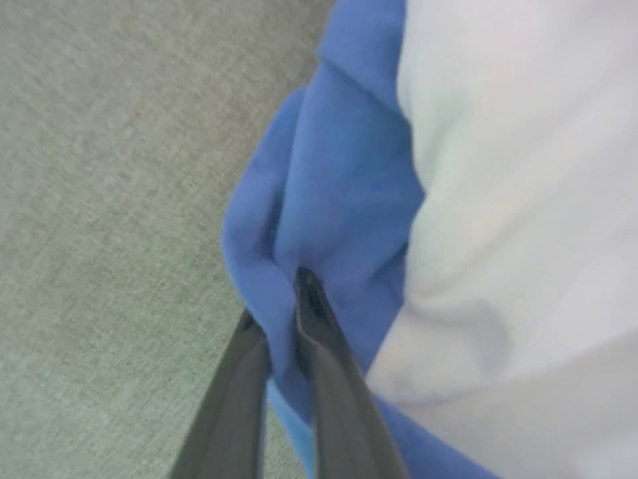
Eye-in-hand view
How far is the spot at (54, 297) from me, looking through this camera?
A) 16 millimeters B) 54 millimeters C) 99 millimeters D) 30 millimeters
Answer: C) 99 millimeters
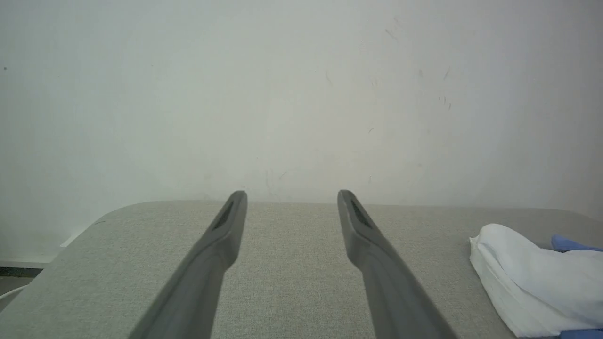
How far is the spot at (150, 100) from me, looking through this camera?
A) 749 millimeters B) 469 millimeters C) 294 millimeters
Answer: B) 469 millimeters
